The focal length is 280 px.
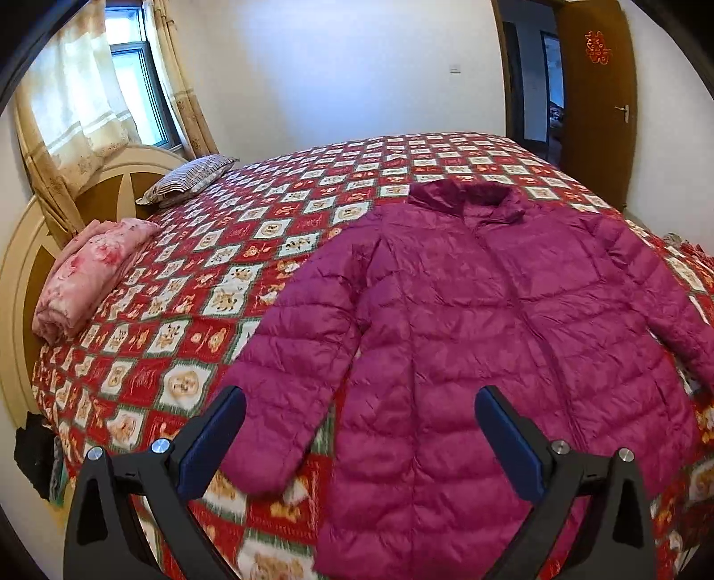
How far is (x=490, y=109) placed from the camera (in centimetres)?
168.7

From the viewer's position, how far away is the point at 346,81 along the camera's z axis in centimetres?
163.2

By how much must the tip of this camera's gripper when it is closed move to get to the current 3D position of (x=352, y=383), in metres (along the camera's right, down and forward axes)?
(-0.007, 0.041, 0.138)

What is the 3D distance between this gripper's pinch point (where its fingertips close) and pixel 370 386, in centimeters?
13.0

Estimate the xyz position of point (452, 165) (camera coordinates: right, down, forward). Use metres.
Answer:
(0.294, -0.449, 0.751)

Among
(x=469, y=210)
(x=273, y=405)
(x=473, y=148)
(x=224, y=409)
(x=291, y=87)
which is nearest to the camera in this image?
(x=224, y=409)

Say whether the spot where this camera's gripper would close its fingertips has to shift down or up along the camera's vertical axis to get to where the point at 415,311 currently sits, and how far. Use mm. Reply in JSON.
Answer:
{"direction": "up", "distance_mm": 30}

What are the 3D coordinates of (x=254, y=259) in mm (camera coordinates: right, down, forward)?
(-215, -97, 526)

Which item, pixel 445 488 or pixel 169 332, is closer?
pixel 445 488

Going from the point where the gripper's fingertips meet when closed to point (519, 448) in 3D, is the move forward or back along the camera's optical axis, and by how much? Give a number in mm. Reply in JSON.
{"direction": "back", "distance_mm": 59}

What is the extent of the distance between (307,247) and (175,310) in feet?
0.94

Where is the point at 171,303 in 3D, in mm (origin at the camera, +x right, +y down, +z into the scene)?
(-377, -7, 456)

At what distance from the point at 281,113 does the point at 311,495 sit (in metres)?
2.48

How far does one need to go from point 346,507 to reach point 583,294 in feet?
1.20

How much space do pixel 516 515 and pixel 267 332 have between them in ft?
1.12

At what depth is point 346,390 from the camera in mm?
280

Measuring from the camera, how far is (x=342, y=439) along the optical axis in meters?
0.22

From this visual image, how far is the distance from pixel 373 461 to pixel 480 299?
0.22m

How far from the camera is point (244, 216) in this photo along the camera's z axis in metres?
0.69

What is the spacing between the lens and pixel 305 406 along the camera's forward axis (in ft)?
0.86

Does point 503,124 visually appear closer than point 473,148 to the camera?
No

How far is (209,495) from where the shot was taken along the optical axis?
0.21 m

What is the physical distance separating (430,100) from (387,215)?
203.8 centimetres

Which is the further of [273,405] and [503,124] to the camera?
[503,124]

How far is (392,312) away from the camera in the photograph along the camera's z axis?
0.30m

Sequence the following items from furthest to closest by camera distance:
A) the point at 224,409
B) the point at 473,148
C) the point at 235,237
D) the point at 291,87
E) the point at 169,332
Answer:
the point at 291,87
the point at 473,148
the point at 235,237
the point at 169,332
the point at 224,409

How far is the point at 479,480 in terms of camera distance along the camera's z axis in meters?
0.18
